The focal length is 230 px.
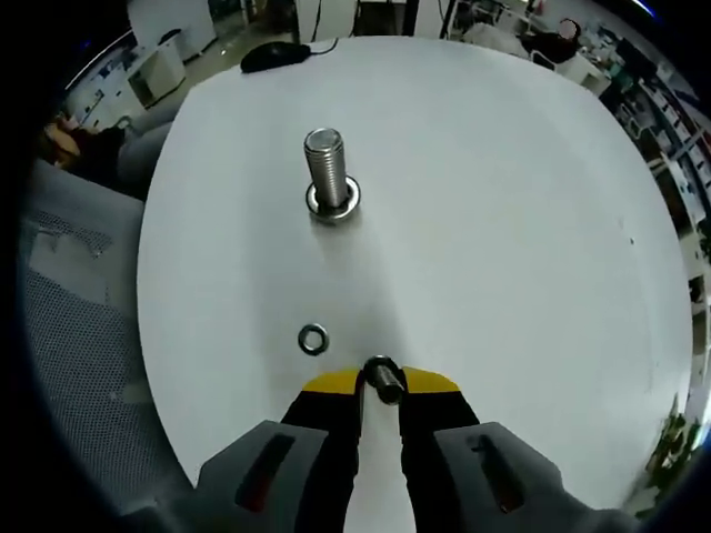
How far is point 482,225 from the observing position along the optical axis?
160mm

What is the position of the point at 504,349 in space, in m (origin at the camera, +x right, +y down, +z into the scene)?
(0.089, 0.057, 0.135)

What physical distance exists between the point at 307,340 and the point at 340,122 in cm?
18.3

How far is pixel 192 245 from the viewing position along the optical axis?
5.71 inches

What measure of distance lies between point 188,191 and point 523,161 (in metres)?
0.328

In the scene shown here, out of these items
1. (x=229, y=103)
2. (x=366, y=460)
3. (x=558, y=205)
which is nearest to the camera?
(x=366, y=460)

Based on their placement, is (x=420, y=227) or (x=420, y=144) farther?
(x=420, y=144)

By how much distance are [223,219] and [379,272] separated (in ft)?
0.413

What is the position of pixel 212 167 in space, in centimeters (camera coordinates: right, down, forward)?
(-15.0, -9.2, 16.8)

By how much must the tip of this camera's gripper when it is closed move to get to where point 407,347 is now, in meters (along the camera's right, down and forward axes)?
(0.009, -0.007, 0.006)

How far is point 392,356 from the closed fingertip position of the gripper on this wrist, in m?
0.004

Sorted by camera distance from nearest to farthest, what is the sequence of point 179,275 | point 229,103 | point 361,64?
point 179,275, point 229,103, point 361,64

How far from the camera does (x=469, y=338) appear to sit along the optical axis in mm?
136

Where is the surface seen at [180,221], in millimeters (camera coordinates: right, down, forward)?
(-168, -38, 151)

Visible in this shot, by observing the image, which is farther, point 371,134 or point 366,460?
point 371,134

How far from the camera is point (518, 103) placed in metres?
0.225

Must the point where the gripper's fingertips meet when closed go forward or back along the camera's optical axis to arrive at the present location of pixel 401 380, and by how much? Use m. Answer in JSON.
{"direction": "back", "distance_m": 0.029}

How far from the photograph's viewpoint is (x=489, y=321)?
0.459ft

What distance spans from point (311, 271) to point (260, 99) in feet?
0.736

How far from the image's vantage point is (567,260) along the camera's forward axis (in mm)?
157

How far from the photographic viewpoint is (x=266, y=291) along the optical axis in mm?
139

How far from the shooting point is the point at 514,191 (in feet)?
0.566

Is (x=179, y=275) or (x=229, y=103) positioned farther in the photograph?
(x=229, y=103)

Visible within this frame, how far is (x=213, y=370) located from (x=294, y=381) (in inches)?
2.41

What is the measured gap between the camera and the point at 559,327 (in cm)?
14.0

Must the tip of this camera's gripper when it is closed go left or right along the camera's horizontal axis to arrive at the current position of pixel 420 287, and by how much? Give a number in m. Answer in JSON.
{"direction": "right", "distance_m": 0.018}

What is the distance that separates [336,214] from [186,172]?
179 millimetres
